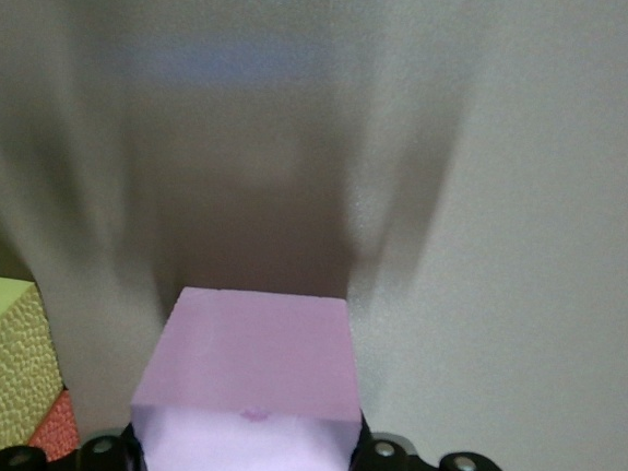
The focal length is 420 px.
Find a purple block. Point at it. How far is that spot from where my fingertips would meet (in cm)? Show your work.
Where the fingertips would meet: pixel (255, 420), depth ≈ 16.4 cm
Purple block: pixel (248, 413), depth ≈ 10.7 cm
Ahead = object depth − fingertip depth = 10.7 − 16.4 = -5.7 cm
Right of the fingertips ≈ 0.2 cm
Down from the fingertips ≈ -2.3 cm
Distance = √(ahead² + right² + down²) = √((-5.7)² + 0.2² + (-2.3)²) = 6.1 cm
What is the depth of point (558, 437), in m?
0.19
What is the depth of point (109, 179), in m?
0.14
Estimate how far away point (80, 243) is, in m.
0.15
